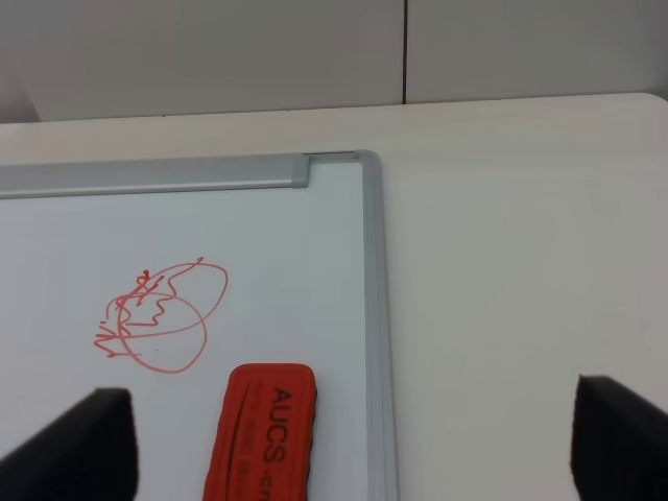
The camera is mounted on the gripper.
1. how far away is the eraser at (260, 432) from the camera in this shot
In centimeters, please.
About 38.7 cm.
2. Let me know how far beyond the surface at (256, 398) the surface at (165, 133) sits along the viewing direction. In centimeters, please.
About 26.3 cm.
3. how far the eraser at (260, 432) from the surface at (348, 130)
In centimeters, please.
About 35.5 cm.
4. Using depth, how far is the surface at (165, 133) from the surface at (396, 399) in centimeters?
About 39.7 cm.
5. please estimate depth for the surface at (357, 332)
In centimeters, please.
About 46.1 cm.
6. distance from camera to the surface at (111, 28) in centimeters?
About 62.2 cm.
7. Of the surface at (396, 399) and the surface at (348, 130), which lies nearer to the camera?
The surface at (396, 399).
